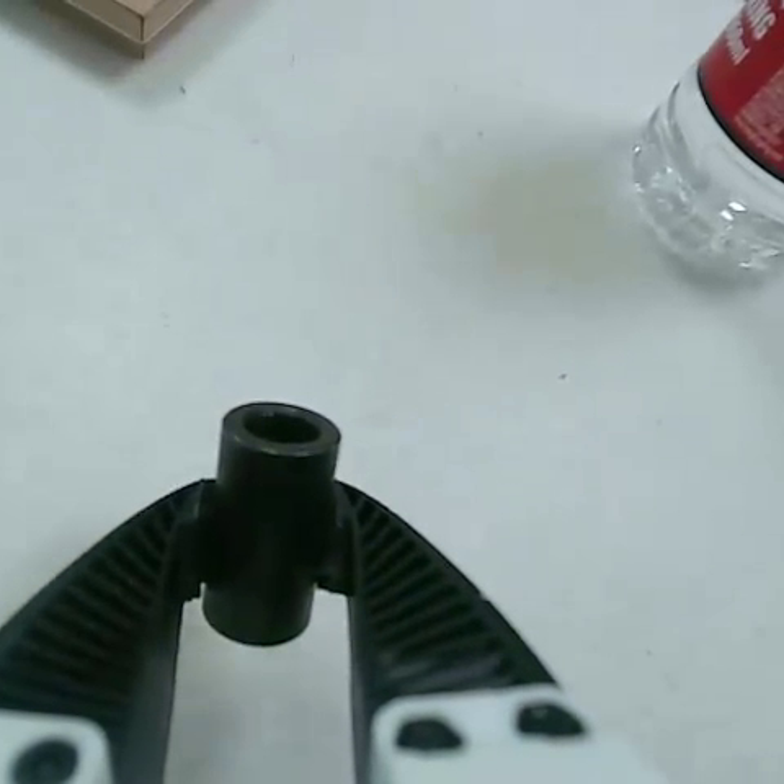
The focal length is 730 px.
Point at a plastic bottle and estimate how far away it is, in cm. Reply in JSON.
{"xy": [732, 138], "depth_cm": 21.1}
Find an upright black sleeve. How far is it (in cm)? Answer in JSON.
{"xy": [275, 530], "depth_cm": 11.4}
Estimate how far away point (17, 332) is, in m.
0.18
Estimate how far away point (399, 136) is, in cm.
23.6
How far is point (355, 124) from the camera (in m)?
0.23
